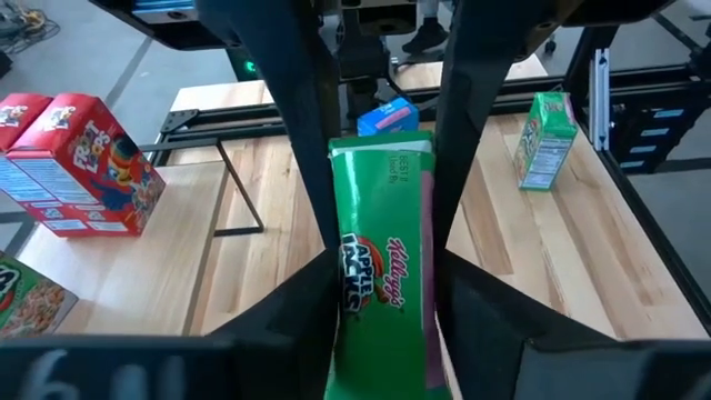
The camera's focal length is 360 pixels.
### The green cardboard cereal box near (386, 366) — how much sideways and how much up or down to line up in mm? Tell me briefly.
3 mm to the left and 9 mm down.

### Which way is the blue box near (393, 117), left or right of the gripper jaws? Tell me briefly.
Right, as far as I can tell.

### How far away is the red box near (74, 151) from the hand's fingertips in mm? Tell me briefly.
approx 308 mm

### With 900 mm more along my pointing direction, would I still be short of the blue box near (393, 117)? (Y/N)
N

